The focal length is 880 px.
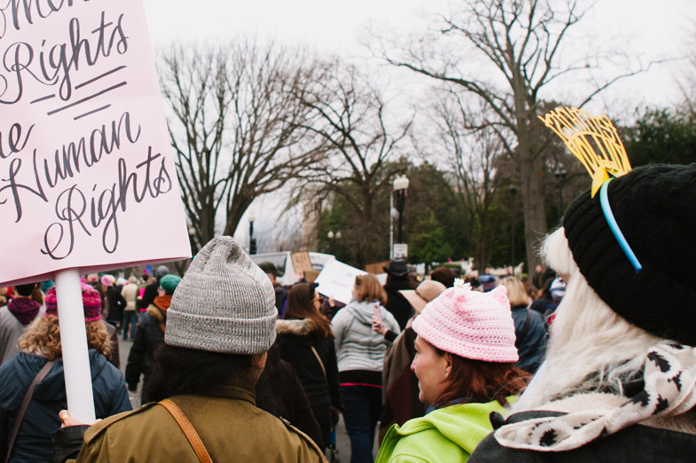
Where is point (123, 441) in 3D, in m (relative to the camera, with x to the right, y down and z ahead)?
(-0.56, 0.53, 2.30)

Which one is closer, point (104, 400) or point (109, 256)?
point (109, 256)

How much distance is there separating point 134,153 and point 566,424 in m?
2.28

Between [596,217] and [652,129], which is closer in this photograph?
[596,217]

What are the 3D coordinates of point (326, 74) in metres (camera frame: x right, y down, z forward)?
(-0.85, -6.59, 36.92)

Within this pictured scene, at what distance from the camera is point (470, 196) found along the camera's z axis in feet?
156

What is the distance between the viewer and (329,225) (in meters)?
58.6

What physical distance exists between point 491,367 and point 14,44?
1.94 meters

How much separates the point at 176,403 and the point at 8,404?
5.21ft

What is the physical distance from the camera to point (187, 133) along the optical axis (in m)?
37.7

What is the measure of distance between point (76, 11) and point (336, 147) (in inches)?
1410

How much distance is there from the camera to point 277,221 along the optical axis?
39370 millimetres

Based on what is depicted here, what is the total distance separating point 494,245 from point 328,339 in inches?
1678

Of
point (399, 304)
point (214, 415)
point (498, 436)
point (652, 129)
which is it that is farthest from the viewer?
point (652, 129)

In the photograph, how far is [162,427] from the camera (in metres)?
2.31

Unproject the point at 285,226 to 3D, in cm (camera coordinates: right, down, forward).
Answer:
(-357, -28, 5197)

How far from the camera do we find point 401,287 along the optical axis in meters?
9.84

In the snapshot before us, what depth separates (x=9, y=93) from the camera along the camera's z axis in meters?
3.10

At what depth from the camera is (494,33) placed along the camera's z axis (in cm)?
3148

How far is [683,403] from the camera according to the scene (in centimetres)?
114

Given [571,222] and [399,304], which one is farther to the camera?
[399,304]

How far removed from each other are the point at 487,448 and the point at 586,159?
59 cm

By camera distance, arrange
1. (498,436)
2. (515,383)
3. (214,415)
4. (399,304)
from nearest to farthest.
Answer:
(498,436) < (214,415) < (515,383) < (399,304)
